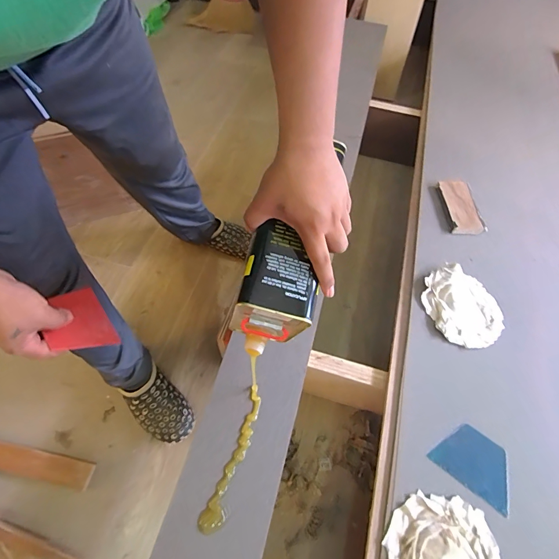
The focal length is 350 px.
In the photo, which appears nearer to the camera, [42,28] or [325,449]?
[42,28]

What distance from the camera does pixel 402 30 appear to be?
1.45 meters

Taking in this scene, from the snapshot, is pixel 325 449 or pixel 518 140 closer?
pixel 325 449

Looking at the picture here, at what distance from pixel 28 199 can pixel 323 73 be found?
403mm

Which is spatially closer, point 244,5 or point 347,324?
point 347,324

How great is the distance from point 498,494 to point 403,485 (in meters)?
0.16

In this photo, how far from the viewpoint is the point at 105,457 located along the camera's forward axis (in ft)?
2.60

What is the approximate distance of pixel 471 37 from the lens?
4.951 ft

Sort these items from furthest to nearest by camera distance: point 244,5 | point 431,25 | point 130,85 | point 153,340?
point 244,5 > point 431,25 > point 153,340 > point 130,85

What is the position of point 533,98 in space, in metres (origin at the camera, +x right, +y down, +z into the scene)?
(0.923, -0.656, 1.286)

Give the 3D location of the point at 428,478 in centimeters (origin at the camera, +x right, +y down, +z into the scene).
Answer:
(25.5, 33.9, 60.4)

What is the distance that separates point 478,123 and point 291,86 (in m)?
1.19

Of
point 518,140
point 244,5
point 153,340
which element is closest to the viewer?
point 153,340

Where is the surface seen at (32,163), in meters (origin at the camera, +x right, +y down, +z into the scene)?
(-0.331, -0.155, 0.474)

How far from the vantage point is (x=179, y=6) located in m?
1.89

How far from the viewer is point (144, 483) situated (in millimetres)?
773

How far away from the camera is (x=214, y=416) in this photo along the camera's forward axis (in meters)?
0.64

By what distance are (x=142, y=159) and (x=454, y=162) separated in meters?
1.02

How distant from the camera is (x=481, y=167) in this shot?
108.7cm

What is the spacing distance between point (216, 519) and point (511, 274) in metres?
0.84

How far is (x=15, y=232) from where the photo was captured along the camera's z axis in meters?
0.46

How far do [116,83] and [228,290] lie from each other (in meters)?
0.62

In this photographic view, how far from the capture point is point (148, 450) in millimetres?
809
